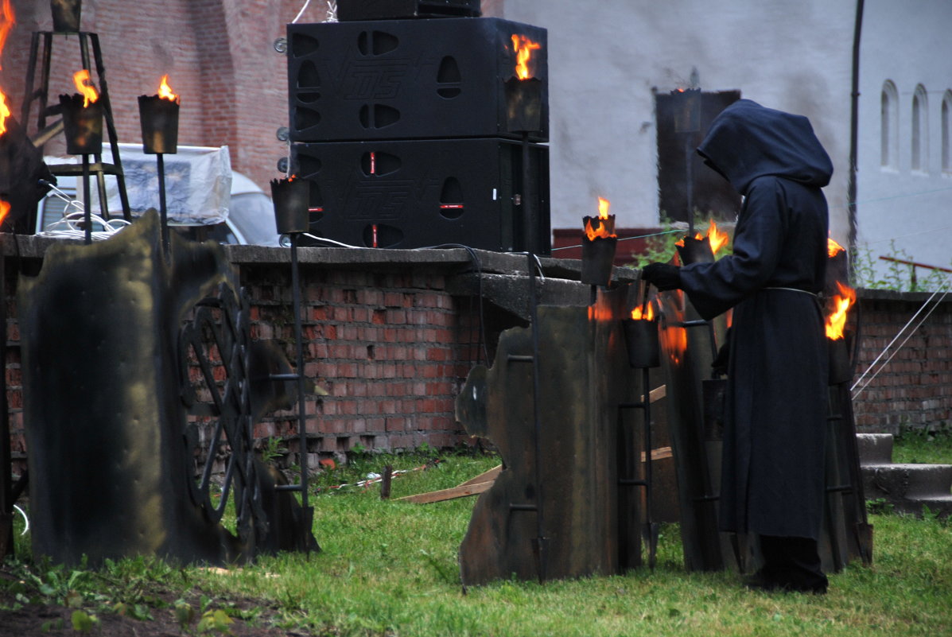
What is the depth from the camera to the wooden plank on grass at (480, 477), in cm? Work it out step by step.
Edges: (457, 486), (500, 465)
Physical span parallel to the image plane ≈ 24.8 cm
Span in pixels = √((500 - 457)² + (486 - 465)²) = 48 px
Focal length ≈ 2680 px
Distance from the camera = focal length × physical span / span in pixels = 2680 × 24.8 / 48 = 1384.7 cm
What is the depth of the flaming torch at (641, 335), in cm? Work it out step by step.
Edges: (638, 306), (646, 369)
Physical span parallel to the image plane ≈ 25.1 cm
Span in pixels = √((646 - 638)² + (369 - 306)²) = 64 px
Distance from the camera = focal length × physical span / span in pixels = 2680 × 25.1 / 64 = 1051.1 cm
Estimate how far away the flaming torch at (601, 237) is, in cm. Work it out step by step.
Edges: (600, 197), (598, 287)
Physical span parallel to the image plane ≈ 34.8 cm
Span in pixels = √((600 - 598)² + (287 - 197)²) = 90 px
Distance from the camera = focal length × physical span / span in pixels = 2680 × 34.8 / 90 = 1036.3 cm
